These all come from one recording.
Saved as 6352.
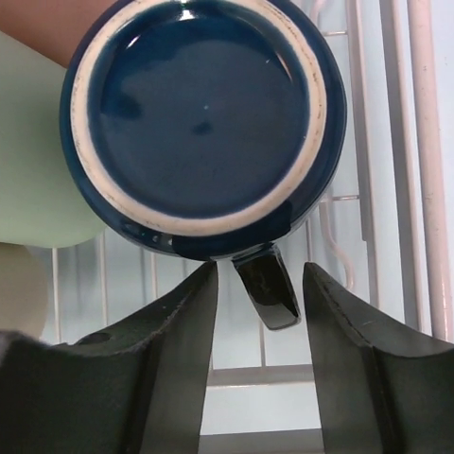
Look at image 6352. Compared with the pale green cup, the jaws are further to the right in the image.
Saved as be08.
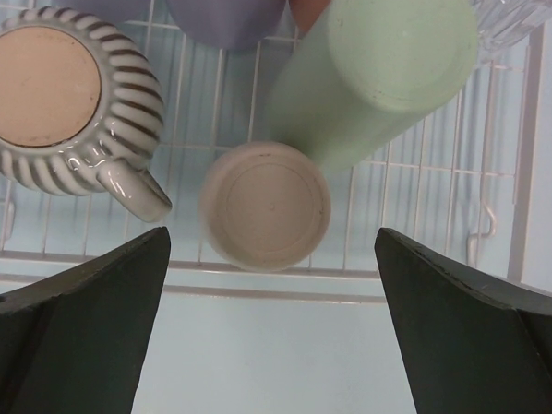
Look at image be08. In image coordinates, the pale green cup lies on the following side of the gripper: right.
